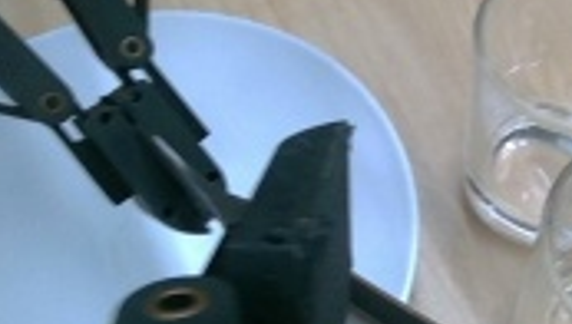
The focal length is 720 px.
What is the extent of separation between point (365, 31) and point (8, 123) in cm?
15.4

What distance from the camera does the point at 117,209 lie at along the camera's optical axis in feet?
0.939

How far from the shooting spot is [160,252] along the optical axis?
0.899 ft

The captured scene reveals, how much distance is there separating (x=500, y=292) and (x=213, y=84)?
14.6 cm

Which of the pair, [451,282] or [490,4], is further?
[451,282]

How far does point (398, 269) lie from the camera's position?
0.796 ft

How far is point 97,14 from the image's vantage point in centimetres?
17.7

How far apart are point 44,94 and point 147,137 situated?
0.024 m

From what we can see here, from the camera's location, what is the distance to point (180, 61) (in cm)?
31.6

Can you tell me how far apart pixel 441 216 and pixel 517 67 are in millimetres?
65

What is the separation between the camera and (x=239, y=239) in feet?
0.251

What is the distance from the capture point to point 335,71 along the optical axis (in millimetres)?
292

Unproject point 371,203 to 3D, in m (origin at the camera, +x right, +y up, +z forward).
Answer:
(0.033, -0.015, 0.264)

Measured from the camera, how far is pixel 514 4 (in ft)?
0.775

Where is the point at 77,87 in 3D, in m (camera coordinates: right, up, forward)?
(-0.083, 0.031, 0.315)

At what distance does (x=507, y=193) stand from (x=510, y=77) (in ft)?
0.162

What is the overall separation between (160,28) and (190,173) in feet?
0.491

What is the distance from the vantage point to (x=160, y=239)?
10.91 inches

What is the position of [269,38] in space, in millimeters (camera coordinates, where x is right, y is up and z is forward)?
(-5, 52, 307)
